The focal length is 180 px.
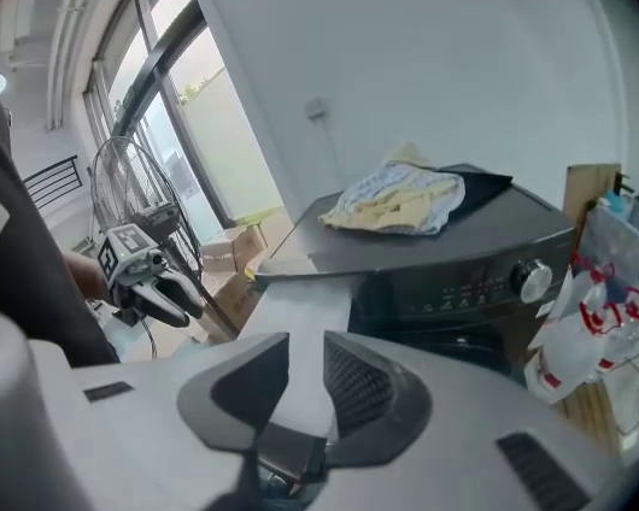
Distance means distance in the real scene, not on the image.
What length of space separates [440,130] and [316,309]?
930 millimetres

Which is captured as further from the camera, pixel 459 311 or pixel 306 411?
pixel 459 311

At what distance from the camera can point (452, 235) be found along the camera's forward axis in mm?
248

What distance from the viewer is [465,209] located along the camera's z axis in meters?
0.288

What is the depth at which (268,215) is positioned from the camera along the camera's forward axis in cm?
164.6

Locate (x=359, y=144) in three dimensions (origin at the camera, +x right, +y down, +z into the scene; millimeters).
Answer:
(205, -542, 790)

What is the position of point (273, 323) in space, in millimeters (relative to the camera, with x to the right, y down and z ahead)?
(-78, 118, 298)

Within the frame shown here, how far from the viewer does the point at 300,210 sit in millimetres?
1094

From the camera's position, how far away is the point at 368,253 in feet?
0.962

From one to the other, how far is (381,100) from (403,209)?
704 mm

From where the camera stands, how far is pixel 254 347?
81 mm

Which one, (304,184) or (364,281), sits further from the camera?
(304,184)

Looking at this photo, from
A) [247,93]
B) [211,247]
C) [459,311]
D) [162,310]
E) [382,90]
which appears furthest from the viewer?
[211,247]

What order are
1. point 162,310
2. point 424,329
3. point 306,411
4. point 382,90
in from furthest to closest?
point 382,90 → point 424,329 → point 162,310 → point 306,411

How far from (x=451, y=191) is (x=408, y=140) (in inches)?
22.34

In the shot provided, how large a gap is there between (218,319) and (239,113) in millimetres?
1523

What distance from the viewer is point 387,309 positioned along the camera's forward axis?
282 millimetres

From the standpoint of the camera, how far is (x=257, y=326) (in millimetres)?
303

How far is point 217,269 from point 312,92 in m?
1.443

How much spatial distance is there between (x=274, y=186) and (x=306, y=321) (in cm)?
139.9

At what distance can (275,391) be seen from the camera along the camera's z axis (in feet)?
0.294

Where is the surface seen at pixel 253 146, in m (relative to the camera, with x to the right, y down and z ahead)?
(-0.526, -0.884, 1.265)

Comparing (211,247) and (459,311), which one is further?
(211,247)
